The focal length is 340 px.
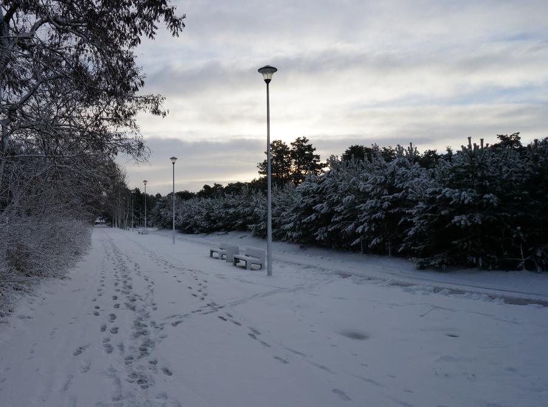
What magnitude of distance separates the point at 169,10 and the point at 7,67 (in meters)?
3.02

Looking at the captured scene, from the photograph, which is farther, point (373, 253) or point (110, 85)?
point (373, 253)

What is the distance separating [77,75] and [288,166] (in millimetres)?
45661

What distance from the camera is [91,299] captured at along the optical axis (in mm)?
7219

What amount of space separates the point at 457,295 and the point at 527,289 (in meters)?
2.10

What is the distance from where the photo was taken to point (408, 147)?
547 inches

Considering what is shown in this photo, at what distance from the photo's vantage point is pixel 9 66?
4898 millimetres

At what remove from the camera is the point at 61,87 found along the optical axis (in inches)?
242

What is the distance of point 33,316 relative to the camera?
19.1 feet

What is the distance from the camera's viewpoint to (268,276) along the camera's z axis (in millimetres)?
10531

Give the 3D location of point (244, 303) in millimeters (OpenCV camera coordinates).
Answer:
(-611, 2066, 7086)

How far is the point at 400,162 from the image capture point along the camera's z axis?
13.4 meters

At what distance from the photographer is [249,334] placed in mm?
5188

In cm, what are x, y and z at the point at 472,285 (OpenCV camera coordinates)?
(523, 215, 902)

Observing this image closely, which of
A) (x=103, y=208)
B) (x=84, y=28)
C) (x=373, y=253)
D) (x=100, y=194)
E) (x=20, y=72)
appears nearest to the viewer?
(x=20, y=72)

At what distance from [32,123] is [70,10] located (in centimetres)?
264

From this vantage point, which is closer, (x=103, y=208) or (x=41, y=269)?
(x=41, y=269)

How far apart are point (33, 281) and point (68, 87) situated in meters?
4.49

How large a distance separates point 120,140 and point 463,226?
879cm

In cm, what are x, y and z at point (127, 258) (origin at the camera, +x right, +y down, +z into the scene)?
(-622, 235, 1450)

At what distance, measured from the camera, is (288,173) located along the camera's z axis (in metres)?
51.4

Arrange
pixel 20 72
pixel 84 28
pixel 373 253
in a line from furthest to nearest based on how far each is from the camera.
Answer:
pixel 373 253
pixel 84 28
pixel 20 72

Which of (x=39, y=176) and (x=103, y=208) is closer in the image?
(x=39, y=176)
